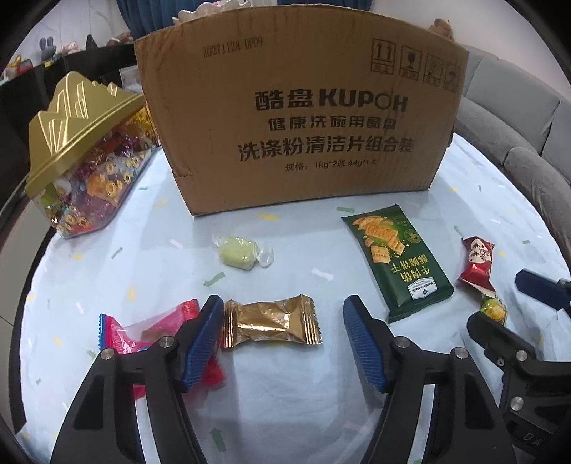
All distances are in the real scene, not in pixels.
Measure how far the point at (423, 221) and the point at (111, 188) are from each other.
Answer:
about 0.314 meters
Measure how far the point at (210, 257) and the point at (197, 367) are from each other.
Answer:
about 0.089 meters
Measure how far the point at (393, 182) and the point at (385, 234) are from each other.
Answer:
about 0.061 meters
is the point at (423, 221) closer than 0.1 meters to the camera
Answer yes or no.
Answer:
no
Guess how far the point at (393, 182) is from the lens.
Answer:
about 0.169 meters
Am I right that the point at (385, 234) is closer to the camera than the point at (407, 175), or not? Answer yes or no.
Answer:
yes
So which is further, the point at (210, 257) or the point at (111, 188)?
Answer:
the point at (111, 188)
